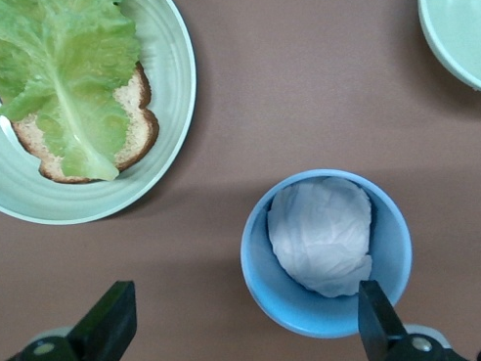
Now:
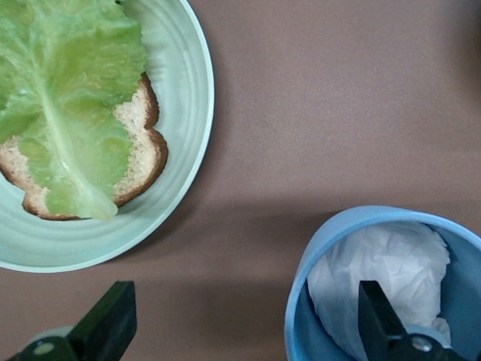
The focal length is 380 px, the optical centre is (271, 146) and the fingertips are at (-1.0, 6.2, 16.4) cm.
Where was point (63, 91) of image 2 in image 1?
[71, 77]
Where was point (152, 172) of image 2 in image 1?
[145, 144]
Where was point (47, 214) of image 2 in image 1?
[60, 178]
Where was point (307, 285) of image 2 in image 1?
[267, 231]
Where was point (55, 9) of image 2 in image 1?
[62, 7]
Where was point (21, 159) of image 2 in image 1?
[36, 133]
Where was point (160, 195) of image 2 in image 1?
[153, 163]
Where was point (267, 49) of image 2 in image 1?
[241, 41]
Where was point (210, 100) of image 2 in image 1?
[193, 84]
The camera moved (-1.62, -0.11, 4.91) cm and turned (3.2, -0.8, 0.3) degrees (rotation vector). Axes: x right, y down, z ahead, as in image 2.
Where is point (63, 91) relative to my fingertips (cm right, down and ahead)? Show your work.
Same point in image 1: (71, 77)
Lens distortion: small
With the camera's turn undone = (71, 77) rotated by (-3.2, 0.8, -0.3) degrees = (79, 100)
Shift in x = 79 - 63 = 16 px
Pixels from centre = 79 - 271 = -192 px
Depth = (focal length × move right - pixels from centre × move ahead) / shift = (380 × (-1.62) - (-192) × 4.91) / 16 = (-615.6 - (-942.72)) / 16 = 327.12 / 16 = 20.4 cm
Right of the camera = (x - centre x) × depth / focal length = (63 - 271) × 20.4 / 380 = -11.2 cm
Down from the camera = (y - centre y) × depth / focal length = (91 - 146) × 20.4 / 380 = -3.0 cm
From the fingertips = (right, down, depth) - fingertips = (-11.2, -3.0, 20.4) - (-1.0, 6.2, 16.4) = (-10.2, -9.2, 4.0) cm
Would closing now pinch that exact spot? no
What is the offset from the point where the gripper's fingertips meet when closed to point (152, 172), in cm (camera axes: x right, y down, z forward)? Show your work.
Same point in image 1: (145, 144)
Lens distortion: small
With the camera's turn undone = (145, 144) rotated by (-3.2, 0.8, -0.3) degrees = (151, 166)
Shift in y = 166 - 172 = -6 px, too small to triangulate
Depth ≈ 22.1 cm
Right of the camera = (x - centre x) × depth / focal length = (152 - 271) × 22.1 / 380 = -6.9 cm
Down from the camera = (y - centre y) × depth / focal length = (172 - 146) × 22.1 / 380 = 1.5 cm
From the fingertips = (right, down, depth) - fingertips = (-6.9, 1.5, 22.1) - (-1.0, 6.2, 16.4) = (-5.9, -4.7, 5.7) cm
Would closing now pinch that exact spot? no
